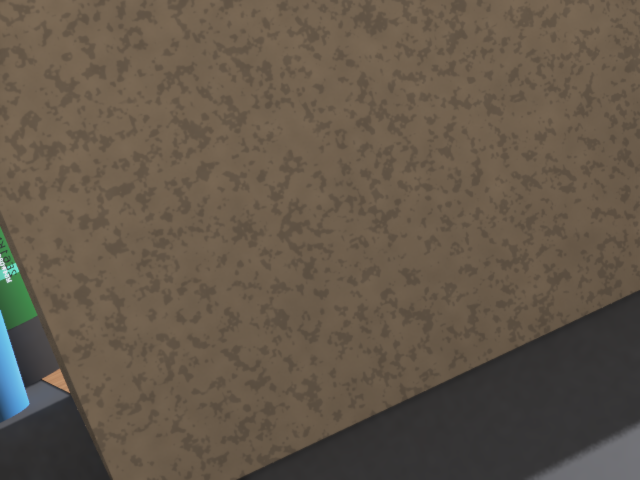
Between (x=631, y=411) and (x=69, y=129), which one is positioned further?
(x=69, y=129)

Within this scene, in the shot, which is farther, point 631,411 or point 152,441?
point 152,441

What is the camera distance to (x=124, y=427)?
1.310ft

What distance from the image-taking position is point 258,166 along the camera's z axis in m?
0.410

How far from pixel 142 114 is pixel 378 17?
94 mm

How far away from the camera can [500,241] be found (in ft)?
1.437

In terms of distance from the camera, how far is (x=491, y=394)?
1.318 feet

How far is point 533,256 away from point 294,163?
0.333 ft

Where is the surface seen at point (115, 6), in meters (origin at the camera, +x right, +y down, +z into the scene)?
(-0.070, -0.080, 0.394)

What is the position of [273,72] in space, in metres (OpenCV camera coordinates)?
(-0.017, -0.060, 0.411)

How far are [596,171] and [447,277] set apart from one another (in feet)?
0.245

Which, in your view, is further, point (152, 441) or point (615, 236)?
point (615, 236)

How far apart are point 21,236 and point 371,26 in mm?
146

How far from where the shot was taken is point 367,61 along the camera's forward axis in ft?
1.380

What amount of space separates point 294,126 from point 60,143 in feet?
0.272

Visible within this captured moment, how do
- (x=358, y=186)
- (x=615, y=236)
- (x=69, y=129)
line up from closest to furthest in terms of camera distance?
(x=69, y=129) < (x=358, y=186) < (x=615, y=236)

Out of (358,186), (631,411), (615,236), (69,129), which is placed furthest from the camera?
(615,236)

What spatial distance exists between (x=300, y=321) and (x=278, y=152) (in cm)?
6.2

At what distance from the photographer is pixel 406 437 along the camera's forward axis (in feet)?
1.282

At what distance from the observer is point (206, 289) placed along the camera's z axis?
40.6 cm

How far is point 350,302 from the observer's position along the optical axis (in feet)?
1.383

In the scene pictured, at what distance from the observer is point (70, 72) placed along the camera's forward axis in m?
0.391

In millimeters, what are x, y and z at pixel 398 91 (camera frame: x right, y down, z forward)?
(29, -55, 424)
